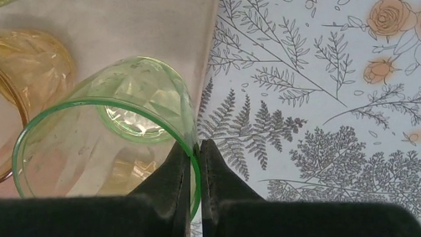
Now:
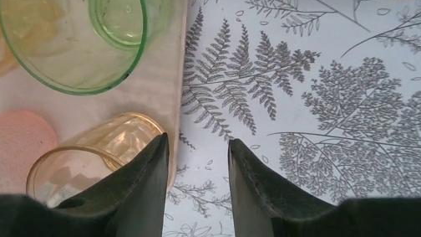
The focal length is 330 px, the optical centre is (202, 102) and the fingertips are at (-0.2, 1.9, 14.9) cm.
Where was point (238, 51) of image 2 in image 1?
[240, 115]
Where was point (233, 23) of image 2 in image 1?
[238, 93]
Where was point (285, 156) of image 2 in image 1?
[270, 197]
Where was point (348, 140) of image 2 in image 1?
[322, 186]
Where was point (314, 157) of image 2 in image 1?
[294, 199]
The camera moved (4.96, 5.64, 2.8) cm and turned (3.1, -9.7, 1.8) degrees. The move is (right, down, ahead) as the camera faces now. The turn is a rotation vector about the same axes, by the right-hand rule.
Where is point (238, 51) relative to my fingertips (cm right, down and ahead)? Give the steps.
In image 1: (240, 115)
Lens distortion: small
Without the rotation = (240, 115) rotated by (-3.1, 9.7, -1.8) degrees = (299, 132)
Parallax in y = 132 - 51 = 81 px
Pixels from centre = 132 - 102 = 30 px
Depth = (focal length × move down - pixels from centre × move ahead) / parallax = (330 × 5.64 - 30 × 2.8) / 81 = (1861.2 - 84) / 81 = 1777.2 / 81 = 21.9 cm
Right of the camera = (x - centre x) × depth / focal length = (238 - 202) × 21.9 / 330 = 2.4 cm
Down from the camera = (y - centre y) × depth / focal length = (51 - 102) × 21.9 / 330 = -3.4 cm
From the fingertips = (right, down, depth) - fingertips = (2.4, -3.4, 21.9) - (-0.2, 1.9, 14.9) = (2.6, -5.3, 7.0) cm
Would the fingertips close on that exact spot? no
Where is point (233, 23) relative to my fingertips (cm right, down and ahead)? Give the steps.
In image 1: (238, 93)
Lens distortion: small
Without the rotation = (238, 93) rotated by (-3.1, 9.7, -1.8) degrees = (296, 109)
Parallax in y = 109 - 23 = 86 px
Pixels from centre = 109 - 102 = 7 px
Depth = (focal length × move down - pixels from centre × move ahead) / parallax = (330 × 5.64 - 7 × 2.8) / 86 = (1861.2 - 19.6) / 86 = 1841.6 / 86 = 21.4 cm
Right of the camera = (x - centre x) × depth / focal length = (233 - 202) × 21.4 / 330 = 2.0 cm
Down from the camera = (y - centre y) × depth / focal length = (23 - 102) × 21.4 / 330 = -5.1 cm
From the fingertips = (right, down, depth) - fingertips = (2.0, -5.1, 21.4) - (-0.2, 1.9, 14.9) = (2.2, -7.0, 6.5) cm
Would the fingertips close on that exact spot? no
